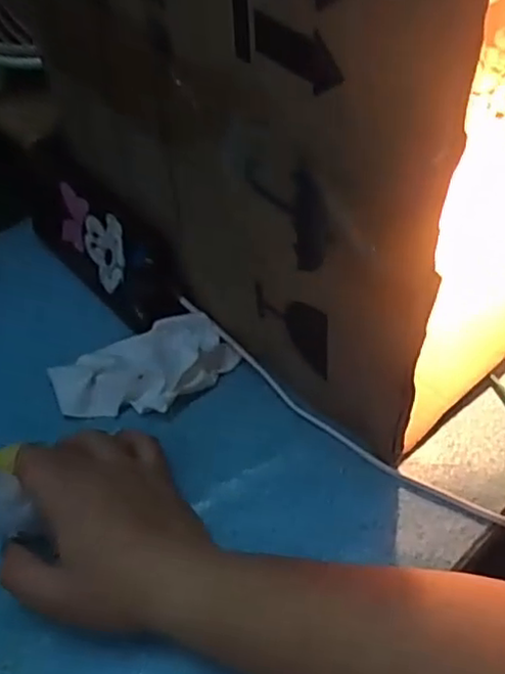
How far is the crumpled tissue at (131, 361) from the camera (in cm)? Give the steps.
Edge pixels: (61, 411), (225, 340)
True span: about 11.6 cm
Span in the image = sqrt((225 - 61)^2 + (411 - 340)^2) = 179 px
Focal length: about 690 px
Depth = focal length * true span / span in the image = 690 * 11.6 / 179 = 44.7 cm
